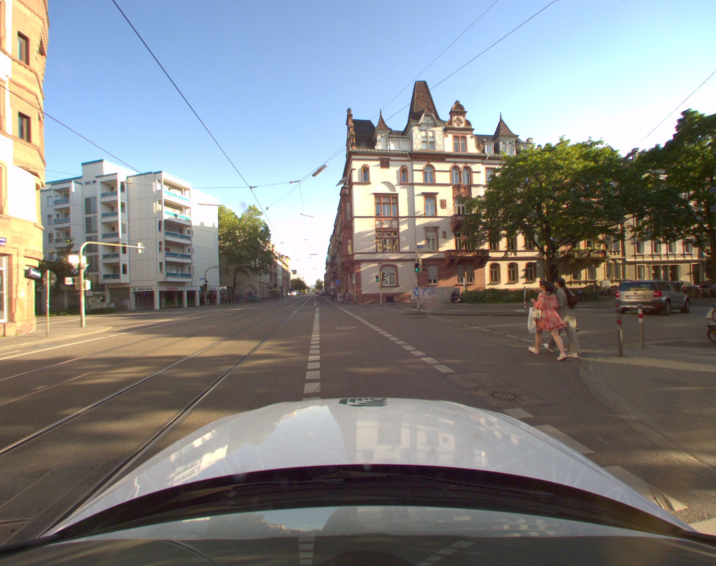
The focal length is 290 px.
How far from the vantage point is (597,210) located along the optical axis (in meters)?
19.8

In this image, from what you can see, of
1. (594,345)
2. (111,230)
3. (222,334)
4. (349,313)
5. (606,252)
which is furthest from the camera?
(111,230)

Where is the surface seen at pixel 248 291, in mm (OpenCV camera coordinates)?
(-24525, 1946, 65246)

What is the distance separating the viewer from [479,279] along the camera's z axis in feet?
113

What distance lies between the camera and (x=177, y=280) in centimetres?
4064

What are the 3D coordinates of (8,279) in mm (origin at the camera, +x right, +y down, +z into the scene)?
(-15216, -133, 12741)

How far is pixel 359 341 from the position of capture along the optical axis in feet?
28.1

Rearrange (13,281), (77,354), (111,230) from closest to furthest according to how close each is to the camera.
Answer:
(77,354), (13,281), (111,230)

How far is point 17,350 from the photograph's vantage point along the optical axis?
947 cm

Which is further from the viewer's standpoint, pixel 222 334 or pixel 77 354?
pixel 222 334

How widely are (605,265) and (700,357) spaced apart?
1590 inches

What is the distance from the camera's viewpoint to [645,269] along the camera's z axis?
3804 cm

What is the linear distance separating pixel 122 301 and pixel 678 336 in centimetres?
5222

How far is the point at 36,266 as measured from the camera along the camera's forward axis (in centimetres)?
1419

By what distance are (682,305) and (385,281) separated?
23.4 meters

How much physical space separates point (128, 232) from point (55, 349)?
3864 centimetres

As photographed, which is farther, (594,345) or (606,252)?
(606,252)

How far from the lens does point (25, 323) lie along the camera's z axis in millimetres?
13062

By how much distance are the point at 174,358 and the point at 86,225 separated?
50232mm

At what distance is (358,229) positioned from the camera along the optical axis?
108 ft

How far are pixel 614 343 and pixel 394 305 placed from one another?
67.8ft

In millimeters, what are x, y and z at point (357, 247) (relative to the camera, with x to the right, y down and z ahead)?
(-63, -3912, 32736)

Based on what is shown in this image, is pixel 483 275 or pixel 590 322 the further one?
pixel 483 275
